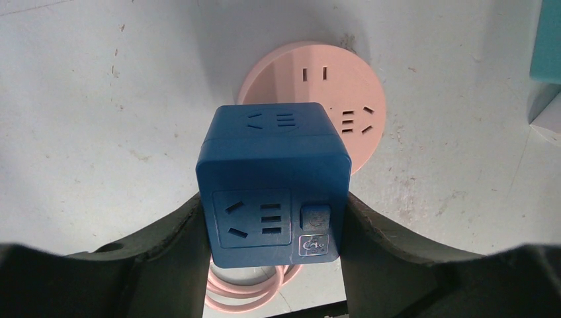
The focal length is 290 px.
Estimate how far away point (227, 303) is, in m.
0.287
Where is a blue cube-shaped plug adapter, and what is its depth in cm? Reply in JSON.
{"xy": [273, 165], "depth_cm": 10.5}
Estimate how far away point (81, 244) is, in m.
0.230
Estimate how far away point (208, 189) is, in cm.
10.8
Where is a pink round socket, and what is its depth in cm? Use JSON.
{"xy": [310, 71], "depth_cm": 17.4}
